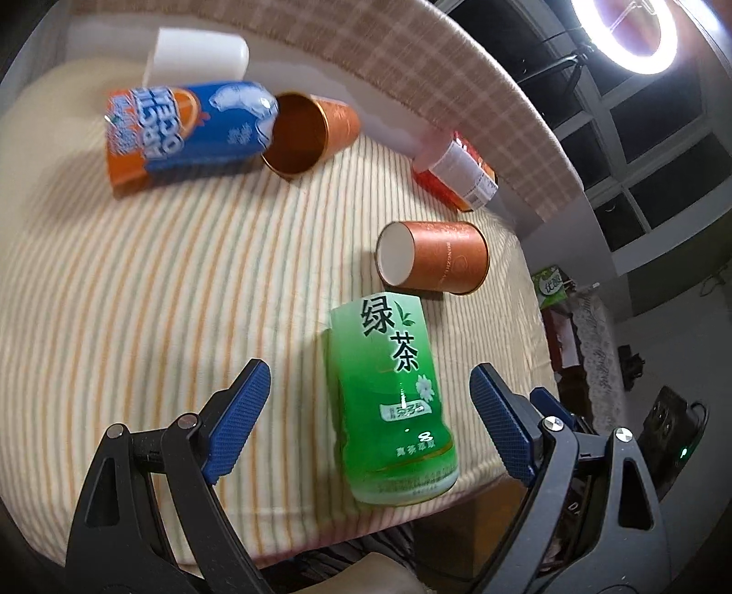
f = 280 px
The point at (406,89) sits 28.0cm from the camera.
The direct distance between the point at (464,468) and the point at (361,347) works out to 17.1cm.
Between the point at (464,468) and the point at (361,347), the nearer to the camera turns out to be the point at (361,347).
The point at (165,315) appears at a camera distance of 12.7cm.
